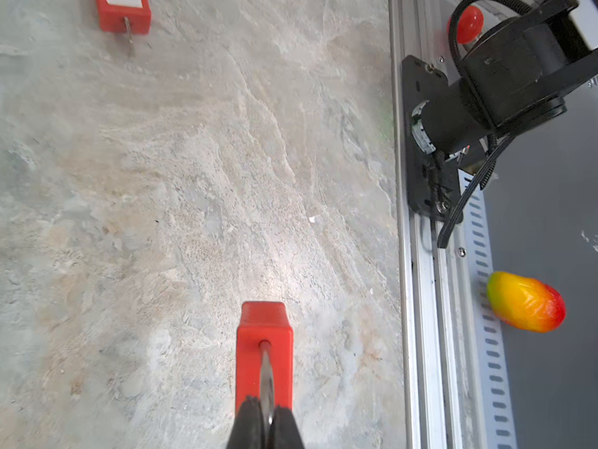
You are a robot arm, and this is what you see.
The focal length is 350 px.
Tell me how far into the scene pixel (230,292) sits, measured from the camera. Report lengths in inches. 10.4 in
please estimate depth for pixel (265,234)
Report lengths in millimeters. 294 mm
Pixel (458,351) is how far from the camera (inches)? 14.3 in
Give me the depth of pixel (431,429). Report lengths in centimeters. 32.5 cm
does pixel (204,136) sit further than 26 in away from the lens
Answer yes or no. no
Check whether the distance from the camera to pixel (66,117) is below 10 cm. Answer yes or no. no
